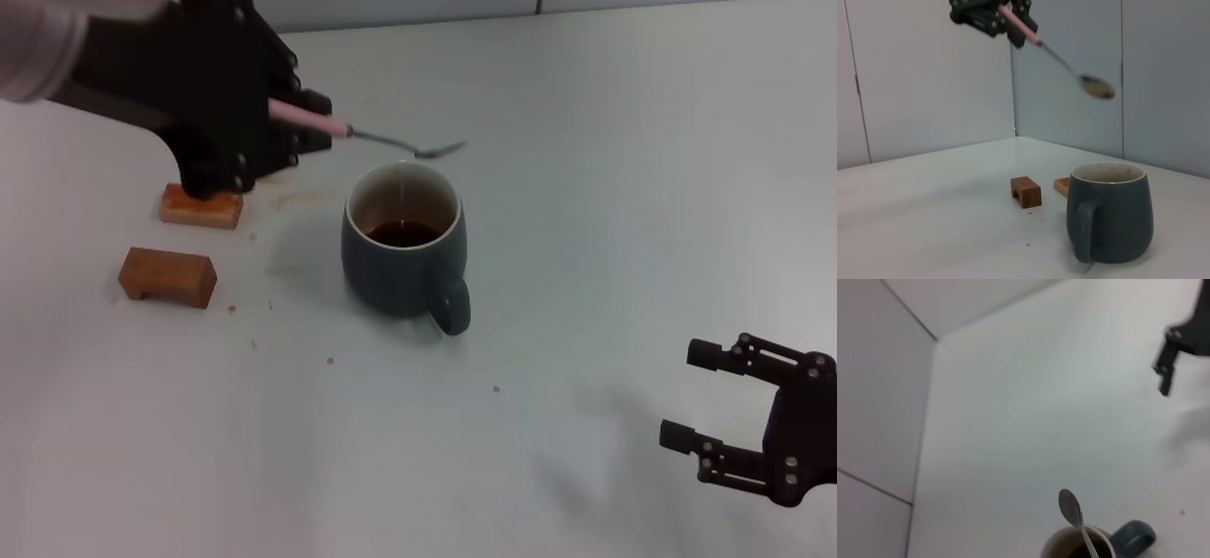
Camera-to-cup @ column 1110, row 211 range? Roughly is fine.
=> About 347 mm from the camera.
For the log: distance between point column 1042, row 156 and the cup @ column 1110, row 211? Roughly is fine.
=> Roughly 463 mm.
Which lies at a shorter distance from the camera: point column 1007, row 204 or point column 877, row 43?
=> Point column 1007, row 204 is closer to the camera.
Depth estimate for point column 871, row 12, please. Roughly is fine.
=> Somewhere near 813 mm.
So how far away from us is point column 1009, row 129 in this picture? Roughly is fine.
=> Looks like 1052 mm.
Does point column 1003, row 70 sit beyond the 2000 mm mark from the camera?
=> No.
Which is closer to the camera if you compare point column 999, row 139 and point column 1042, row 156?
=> Point column 1042, row 156 is nearer the lens.
